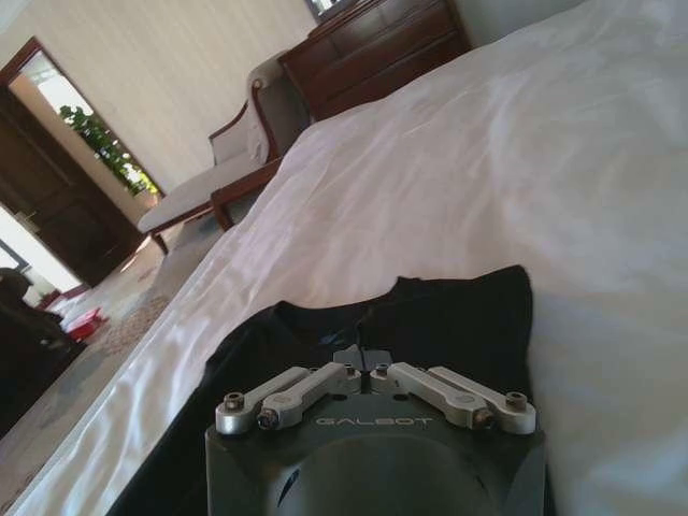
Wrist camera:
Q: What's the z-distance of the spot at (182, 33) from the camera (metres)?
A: I'd say 3.35 m.
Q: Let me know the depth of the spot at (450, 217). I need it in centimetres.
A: Roughly 56 cm from the viewpoint.
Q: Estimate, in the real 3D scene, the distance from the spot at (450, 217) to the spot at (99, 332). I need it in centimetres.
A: They're about 328 cm apart.
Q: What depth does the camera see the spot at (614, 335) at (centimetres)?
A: That's 32 cm.
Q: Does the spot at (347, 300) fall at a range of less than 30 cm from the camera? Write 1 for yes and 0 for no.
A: 0
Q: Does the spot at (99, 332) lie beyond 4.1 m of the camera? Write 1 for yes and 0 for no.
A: 0
